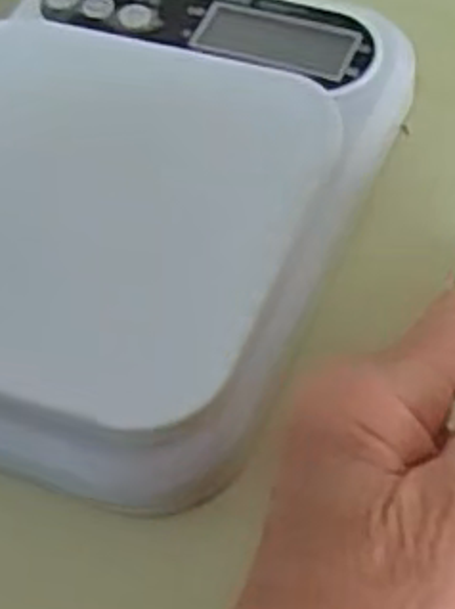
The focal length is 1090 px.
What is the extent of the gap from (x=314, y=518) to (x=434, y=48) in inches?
8.96

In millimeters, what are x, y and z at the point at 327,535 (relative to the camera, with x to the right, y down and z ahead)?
(20, 45, 208)

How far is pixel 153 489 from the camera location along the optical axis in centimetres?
28.5

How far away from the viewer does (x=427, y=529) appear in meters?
0.20

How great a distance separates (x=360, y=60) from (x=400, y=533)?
0.20m

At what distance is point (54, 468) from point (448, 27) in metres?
0.22

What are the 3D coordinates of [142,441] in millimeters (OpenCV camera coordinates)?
(-22, 36, 284)

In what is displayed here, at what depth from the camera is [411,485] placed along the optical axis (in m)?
0.21

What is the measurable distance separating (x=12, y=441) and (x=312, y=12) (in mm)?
184

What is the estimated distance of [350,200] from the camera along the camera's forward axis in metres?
0.34

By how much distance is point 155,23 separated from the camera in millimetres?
386

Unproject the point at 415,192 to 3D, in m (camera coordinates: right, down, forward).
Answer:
(0.060, -0.035, 0.350)

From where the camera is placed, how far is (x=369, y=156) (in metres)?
0.35

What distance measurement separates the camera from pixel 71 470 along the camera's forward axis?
287 mm

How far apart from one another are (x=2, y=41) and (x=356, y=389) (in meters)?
0.22

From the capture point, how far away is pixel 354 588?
199 mm

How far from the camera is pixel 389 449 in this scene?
0.22 m
